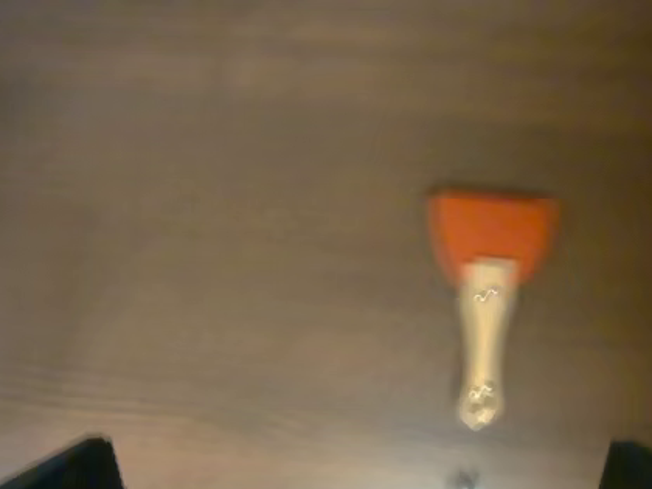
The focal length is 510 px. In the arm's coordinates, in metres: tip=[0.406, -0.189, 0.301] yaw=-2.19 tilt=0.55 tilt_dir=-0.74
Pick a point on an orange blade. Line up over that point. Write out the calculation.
Orange blade: pixel (489, 225)
Going straight down, the gripper lands at: (327, 366)
Gap right in the picture ≈ 0.133 m
Gap up in the picture ≈ 0.117 m
Picture right, in the arm's axes = (cos(yaw), sin(yaw)) = (cos(-2.19), sin(-2.19)) = (-0.580, -0.814)
Picture up, in the arm's axes = (-sin(yaw), cos(yaw)) = (0.814, -0.580)
Move = gap right · picture right + gap up · picture up = 0.133 · (-0.580, -0.814) + 0.117 · (0.814, -0.580) = (0.018, -0.176) m
Goal = tip + move = (0.406, -0.189) + (0.018, -0.176) = (0.424, -0.365) m
Distance to move = √(0.018² + (-0.176)²) = 0.177 m
Lined up before the move (within 0.02 m)? 0.177 ≥ 0.02, so no
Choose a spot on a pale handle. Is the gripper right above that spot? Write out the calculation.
Pale handle: pixel (486, 300)
Going straight down, the gripper lands at: (327, 366)
Gap right in the picture ≈ 0.125 m
Gap up in the picture ≈ 0.054 m
Picture right, in the arm's axes = (cos(yaw), sin(yaw)) = (cos(-2.19), sin(-2.19)) = (-0.580, -0.814)
Picture up, in the arm's axes = (-sin(yaw), cos(yaw)) = (0.814, -0.580)
Move = gap right · picture right + gap up · picture up = 0.125 · (-0.580, -0.814) + 0.054 · (0.814, -0.580) = (-0.029, -0.133) m
Goal = tip + move = (0.406, -0.189) + (-0.029, -0.133) = (0.377, -0.322) m
Distance to move = √((-0.029)² + (-0.133)²) = 0.136 m
Lined up (within 0.02 m)? 0.136 ≥ 0.02, so no
